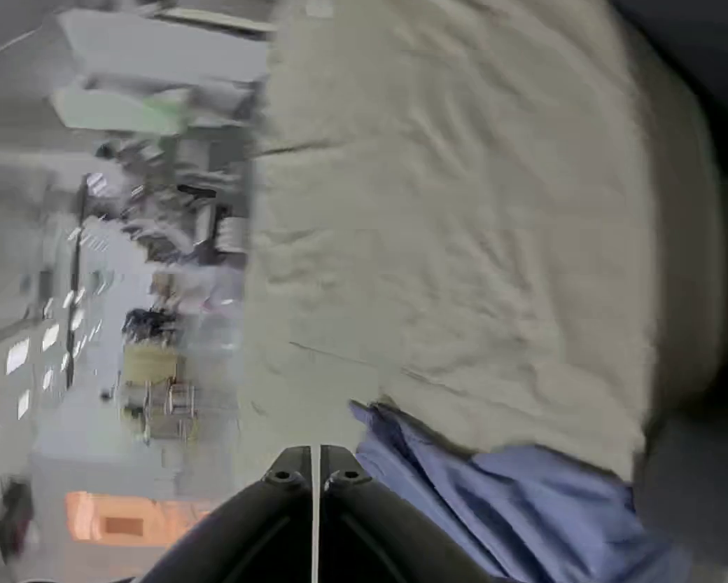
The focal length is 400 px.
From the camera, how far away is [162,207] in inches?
149.75

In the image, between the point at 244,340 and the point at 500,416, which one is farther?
the point at 244,340

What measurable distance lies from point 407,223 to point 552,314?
0.743 ft

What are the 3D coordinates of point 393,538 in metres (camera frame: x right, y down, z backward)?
(0.007, 0.049, -0.070)

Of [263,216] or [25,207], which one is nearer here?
[263,216]

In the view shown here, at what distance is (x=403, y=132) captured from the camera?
48.6 cm

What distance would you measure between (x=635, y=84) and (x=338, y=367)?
1.702 feet

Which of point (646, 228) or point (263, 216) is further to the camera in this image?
point (263, 216)

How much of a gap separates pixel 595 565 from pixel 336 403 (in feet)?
1.432

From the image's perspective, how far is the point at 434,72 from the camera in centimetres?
43.0

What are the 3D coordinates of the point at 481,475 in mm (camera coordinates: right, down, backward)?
(108, 164, -327)

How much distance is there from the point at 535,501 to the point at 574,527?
4.0 centimetres

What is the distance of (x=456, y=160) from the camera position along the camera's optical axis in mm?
400

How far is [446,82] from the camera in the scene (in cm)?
41.1

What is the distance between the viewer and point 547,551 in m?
0.253

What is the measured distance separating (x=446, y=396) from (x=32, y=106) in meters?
7.064

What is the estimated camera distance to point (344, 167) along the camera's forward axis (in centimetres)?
63.0

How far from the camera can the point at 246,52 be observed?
2.753 meters

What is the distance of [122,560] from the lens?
537.3 cm

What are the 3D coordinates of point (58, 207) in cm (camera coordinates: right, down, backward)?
(-561.9, -154.9, -580.3)

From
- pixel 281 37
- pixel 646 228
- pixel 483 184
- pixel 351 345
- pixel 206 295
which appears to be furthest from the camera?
pixel 206 295

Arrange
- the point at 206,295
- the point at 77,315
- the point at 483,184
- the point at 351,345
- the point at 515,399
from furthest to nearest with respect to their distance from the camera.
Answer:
the point at 77,315, the point at 206,295, the point at 351,345, the point at 483,184, the point at 515,399

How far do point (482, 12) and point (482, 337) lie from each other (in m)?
0.338
